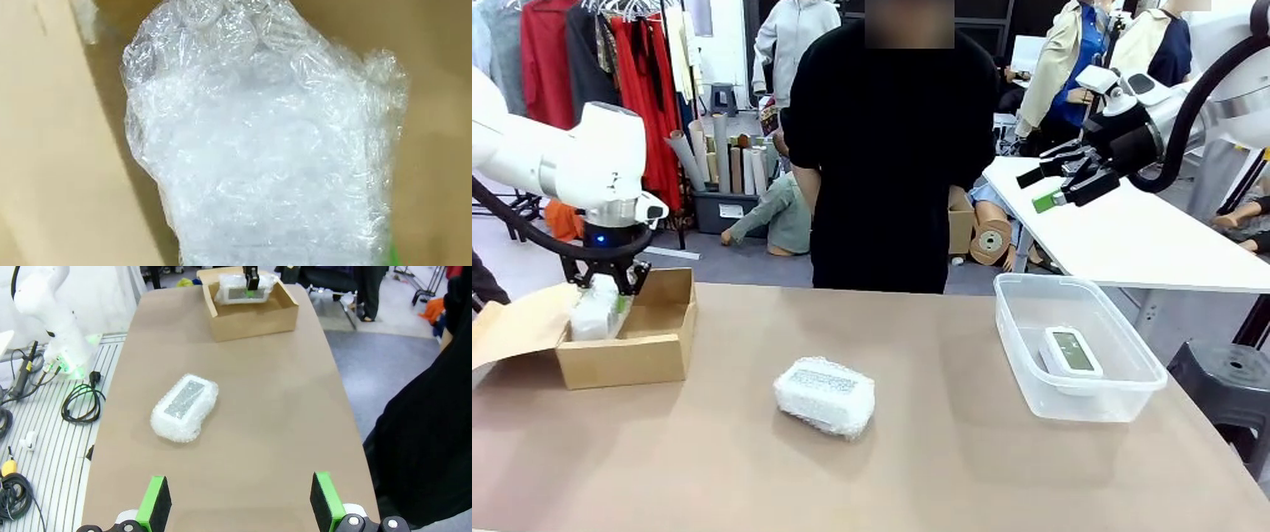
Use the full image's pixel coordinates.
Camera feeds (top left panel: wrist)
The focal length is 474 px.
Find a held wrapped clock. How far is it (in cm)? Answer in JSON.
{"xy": [264, 172], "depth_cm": 10.3}
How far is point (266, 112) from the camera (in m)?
0.099
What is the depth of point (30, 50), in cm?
14.3
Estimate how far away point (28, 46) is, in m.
0.143
